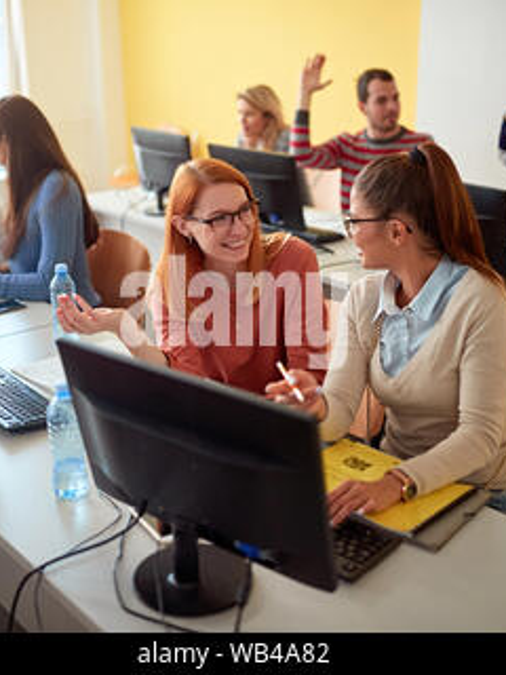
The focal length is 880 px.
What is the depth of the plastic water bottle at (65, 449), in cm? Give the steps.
Opposite edges: (57, 384), (74, 501)
Physical size: about 22.6 cm
Apparent size = sqrt((74 - 57)^2 + (501 - 384)^2) = 118 px
Depth = focal length * physical size / apparent size = 880 * 22.6 / 118 = 168.5 cm
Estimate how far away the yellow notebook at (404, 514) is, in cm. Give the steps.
Opposite edges: (322, 449), (457, 502)
Physical size: about 25.6 cm
Apparent size = sqrt((457 - 322)^2 + (502 - 449)^2) = 145 px
Depth = focal length * physical size / apparent size = 880 * 25.6 / 145 = 155.4 cm
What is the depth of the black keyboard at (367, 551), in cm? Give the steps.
Opposite edges: (333, 541), (402, 541)
Physical size: about 10.9 cm
Apparent size = 402 - 333 = 69 px
Depth = focal length * physical size / apparent size = 880 * 10.9 / 69 = 139.0 cm
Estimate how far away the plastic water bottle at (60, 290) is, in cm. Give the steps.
Opposite edges: (61, 262), (64, 337)
Physical size: about 20.9 cm
Apparent size = sqrt((64 - 61)^2 + (337 - 262)^2) = 75 px
Depth = focal length * physical size / apparent size = 880 * 20.9 / 75 = 245.2 cm
